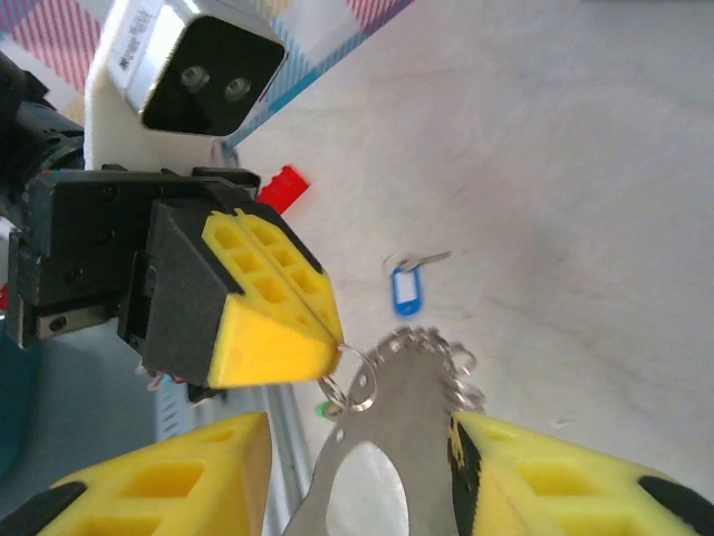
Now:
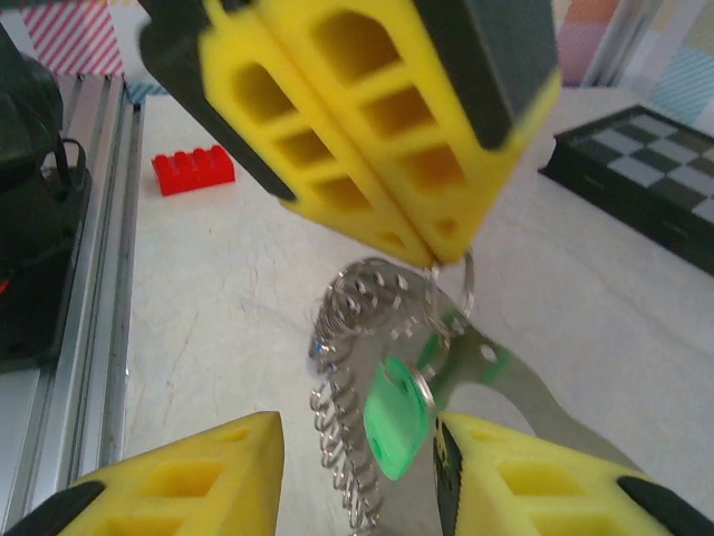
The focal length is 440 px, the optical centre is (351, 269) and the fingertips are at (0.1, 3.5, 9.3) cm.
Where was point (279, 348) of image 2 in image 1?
[372, 308]
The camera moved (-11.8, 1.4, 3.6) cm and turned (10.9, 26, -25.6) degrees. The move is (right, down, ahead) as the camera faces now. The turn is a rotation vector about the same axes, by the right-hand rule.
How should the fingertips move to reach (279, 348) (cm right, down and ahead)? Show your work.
Same point in image 1: (372, 308)
Lens distortion: small
Corrected for the turn = (372, 308) rotated by (-10.9, -26, 25.6) degrees = (122, 359)
Parallax in x = 122 - 279 = -157 px
Pixels from centre = 122 - 351 = -229 px
Depth = (focal length * move right - pixels from centre * move ahead) / parallax = (440 * (-11.8) - (-229) * 3.6) / (-157) = (-5192 - (-824.4)) / (-157) = -4367.6 / (-157) = 27.8 cm
Right of the camera = (x - centre x) * depth / focal length = (279 - 351) * 27.8 / 440 = -4.5 cm
Down from the camera = (y - centre y) * depth / focal length = (348 - 269) * 27.8 / 440 = 5.0 cm
Offset = (right, down, depth) - fingertips = (-4.5, 5.0, 27.8) - (0.1, 3.5, 9.3) = (-4.6, 1.5, 18.5) cm
Would the fingertips close on that exact spot? no
